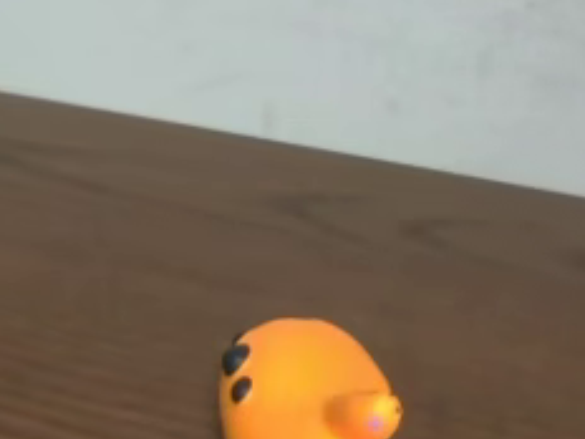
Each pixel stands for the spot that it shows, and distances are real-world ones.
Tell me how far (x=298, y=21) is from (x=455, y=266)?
0.209 m

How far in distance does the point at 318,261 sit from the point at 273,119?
6.78 inches

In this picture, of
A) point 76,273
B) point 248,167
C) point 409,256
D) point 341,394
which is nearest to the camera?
point 341,394

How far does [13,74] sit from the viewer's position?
62.4cm

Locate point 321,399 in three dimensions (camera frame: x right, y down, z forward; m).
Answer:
(0.010, 0.061, 0.272)

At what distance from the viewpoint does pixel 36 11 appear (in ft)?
1.967

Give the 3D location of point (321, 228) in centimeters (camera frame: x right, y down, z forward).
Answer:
(1.8, 0.6, 51.2)

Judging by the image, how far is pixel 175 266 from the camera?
17.79 inches

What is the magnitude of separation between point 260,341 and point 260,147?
0.319 meters

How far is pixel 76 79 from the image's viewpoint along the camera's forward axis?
619 mm

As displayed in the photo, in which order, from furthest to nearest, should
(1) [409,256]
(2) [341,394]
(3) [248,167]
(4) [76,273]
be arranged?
(3) [248,167] > (1) [409,256] > (4) [76,273] > (2) [341,394]

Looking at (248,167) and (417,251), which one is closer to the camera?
(417,251)

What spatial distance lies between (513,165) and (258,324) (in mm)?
284

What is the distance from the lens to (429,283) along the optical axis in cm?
47.6

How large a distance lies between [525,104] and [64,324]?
14.37 inches

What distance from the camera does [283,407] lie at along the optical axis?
0.272 meters

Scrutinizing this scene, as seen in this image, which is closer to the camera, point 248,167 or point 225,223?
point 225,223

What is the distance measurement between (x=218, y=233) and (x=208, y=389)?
5.64 inches

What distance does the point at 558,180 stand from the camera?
0.614 metres

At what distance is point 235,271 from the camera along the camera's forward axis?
1.495ft

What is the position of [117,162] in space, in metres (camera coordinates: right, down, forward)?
(-0.117, -0.037, 0.552)

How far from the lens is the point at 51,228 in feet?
1.535

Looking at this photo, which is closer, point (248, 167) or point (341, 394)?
point (341, 394)
